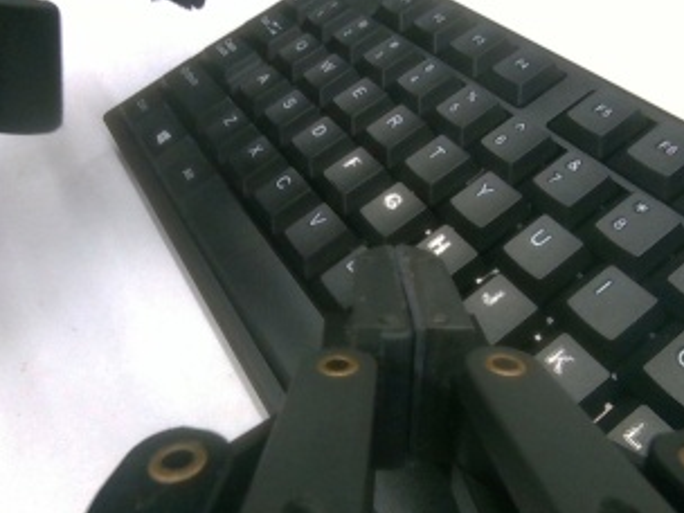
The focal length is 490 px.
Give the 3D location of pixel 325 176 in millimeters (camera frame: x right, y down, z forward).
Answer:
(-5, -23, 141)

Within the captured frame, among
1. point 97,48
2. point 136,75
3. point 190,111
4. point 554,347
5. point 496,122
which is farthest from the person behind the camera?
point 97,48

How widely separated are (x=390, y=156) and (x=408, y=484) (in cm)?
8.9

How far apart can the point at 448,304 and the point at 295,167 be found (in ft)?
0.287

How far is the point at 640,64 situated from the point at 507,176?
0.083 metres

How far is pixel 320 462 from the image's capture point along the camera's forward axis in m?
0.051

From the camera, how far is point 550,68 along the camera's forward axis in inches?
5.56

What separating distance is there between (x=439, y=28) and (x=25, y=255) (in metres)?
0.169

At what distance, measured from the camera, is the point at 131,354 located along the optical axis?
149mm

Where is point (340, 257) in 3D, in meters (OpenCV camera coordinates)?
(0.000, 0.000, 0.128)

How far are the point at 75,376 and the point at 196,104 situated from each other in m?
0.099

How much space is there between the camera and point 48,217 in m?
0.190

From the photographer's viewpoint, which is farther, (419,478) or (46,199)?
(46,199)

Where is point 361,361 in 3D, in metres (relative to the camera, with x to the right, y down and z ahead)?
(0.003, 0.015, 0.069)

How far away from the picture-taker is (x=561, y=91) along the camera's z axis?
140 mm

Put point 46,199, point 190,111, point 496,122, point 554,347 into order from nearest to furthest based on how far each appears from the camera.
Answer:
point 554,347 → point 496,122 → point 190,111 → point 46,199

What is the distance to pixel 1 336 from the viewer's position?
0.539 ft

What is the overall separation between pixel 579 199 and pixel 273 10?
0.144 m

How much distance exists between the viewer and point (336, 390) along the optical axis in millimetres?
63

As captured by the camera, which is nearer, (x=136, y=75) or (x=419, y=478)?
(x=419, y=478)

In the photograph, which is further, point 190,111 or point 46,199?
point 46,199

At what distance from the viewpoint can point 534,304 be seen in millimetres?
107

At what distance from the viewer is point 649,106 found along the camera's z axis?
0.128 metres
